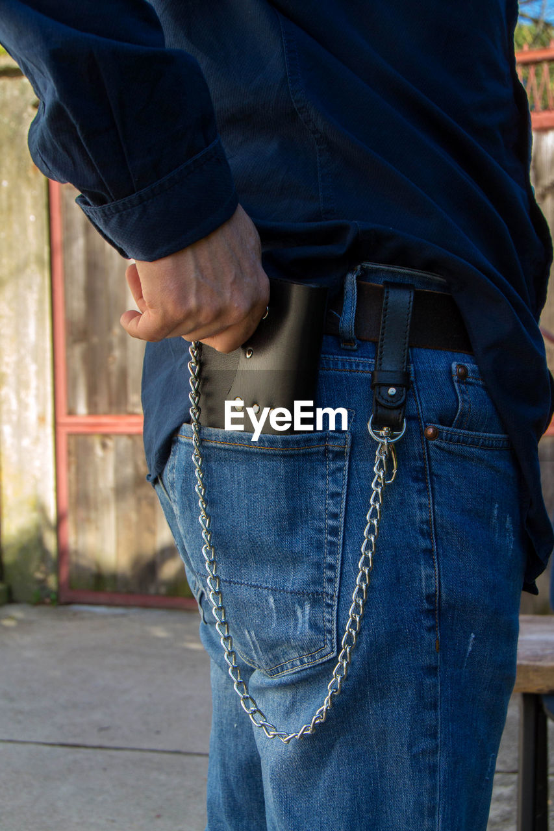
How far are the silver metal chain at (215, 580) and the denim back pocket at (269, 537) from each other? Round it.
6 cm
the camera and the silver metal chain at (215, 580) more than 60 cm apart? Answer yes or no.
yes
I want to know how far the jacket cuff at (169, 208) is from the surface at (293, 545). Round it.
23 cm
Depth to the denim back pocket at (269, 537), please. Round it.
74 cm
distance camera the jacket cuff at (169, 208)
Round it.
71 cm
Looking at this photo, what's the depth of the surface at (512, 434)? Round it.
78 cm
